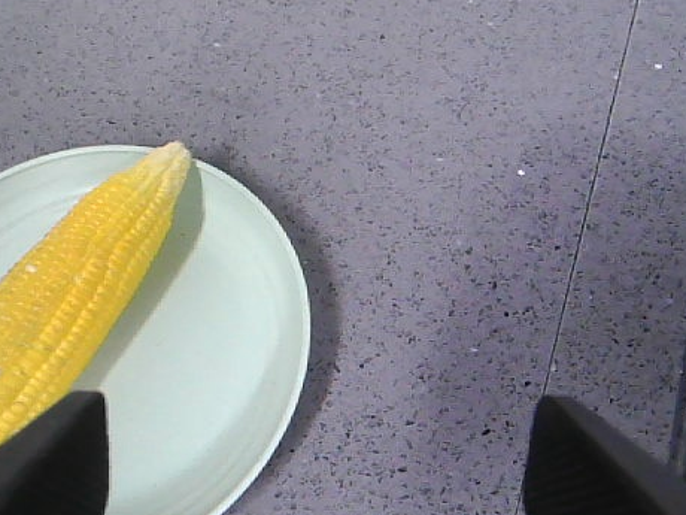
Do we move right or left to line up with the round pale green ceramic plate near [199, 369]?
left
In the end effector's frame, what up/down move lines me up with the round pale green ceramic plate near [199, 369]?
down 0.093 meters
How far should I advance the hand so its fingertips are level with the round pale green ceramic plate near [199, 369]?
0.190 meters
